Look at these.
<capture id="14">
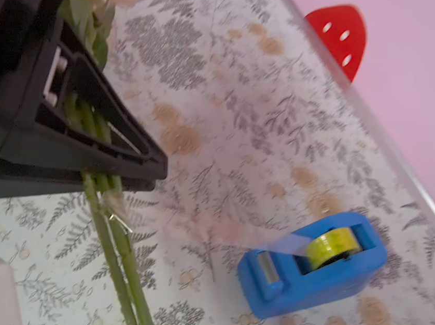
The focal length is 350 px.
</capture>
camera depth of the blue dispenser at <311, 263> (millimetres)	280
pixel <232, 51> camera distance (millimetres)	514
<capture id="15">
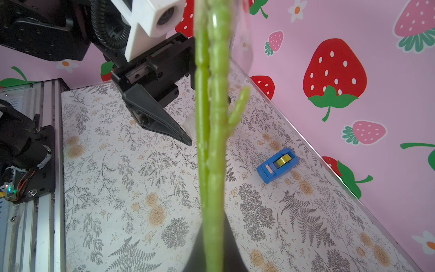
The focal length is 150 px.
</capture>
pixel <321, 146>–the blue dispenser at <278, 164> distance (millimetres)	221
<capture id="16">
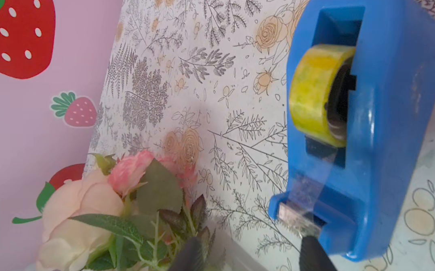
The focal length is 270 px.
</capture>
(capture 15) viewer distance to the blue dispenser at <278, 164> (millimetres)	455
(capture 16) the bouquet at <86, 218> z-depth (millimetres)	217
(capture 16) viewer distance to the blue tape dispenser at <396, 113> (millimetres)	103
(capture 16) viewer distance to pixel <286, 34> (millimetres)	200
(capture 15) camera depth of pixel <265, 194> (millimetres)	441
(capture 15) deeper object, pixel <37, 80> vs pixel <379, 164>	pixel <37, 80>
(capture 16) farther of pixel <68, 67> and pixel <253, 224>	pixel <68, 67>
